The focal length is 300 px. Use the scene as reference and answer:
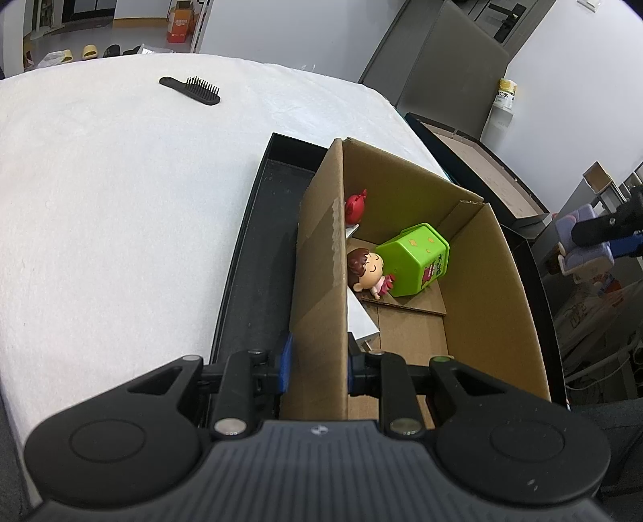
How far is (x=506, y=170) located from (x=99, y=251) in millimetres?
1032

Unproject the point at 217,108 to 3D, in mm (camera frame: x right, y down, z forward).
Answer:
(-145, -229, 368)

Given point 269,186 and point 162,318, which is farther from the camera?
point 269,186

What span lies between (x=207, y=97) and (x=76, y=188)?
241mm

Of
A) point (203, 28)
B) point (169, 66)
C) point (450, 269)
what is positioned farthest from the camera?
point (203, 28)

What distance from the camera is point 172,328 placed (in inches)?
7.40

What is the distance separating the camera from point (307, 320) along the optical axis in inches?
6.12

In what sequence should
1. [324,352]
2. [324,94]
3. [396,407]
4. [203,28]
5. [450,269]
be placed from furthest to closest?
[203,28], [324,94], [450,269], [324,352], [396,407]

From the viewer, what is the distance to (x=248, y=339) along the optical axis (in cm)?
19.9

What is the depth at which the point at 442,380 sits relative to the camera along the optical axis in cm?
7.7

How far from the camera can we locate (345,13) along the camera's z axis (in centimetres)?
110.7

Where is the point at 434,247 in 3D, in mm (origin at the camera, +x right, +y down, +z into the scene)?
(99, -18, 244)

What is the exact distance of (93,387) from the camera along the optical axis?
0.465ft

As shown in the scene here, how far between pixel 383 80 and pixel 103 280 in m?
1.52

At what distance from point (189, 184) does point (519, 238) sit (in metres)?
0.48

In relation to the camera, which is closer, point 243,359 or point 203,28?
point 243,359

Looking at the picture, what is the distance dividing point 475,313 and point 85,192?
37.2 centimetres

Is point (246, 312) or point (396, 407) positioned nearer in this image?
point (396, 407)

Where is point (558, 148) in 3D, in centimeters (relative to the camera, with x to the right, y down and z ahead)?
(74.0, -37.3, 65.3)

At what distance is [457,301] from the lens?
0.827ft

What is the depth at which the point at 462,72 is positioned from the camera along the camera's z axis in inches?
27.16

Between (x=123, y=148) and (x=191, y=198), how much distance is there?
0.12 metres

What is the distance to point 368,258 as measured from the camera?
0.23m
